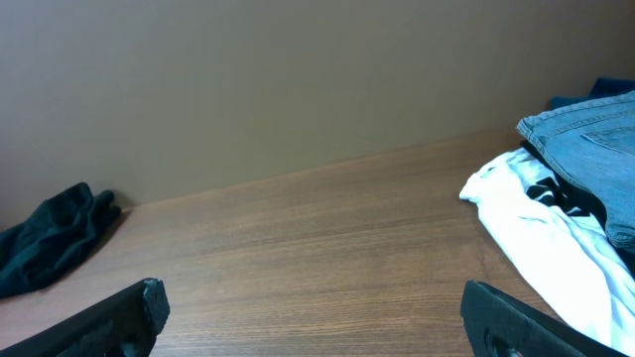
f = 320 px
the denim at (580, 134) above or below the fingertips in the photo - above
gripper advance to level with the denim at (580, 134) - 30 cm
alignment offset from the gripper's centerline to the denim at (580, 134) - 32 cm to the right, 4 cm down
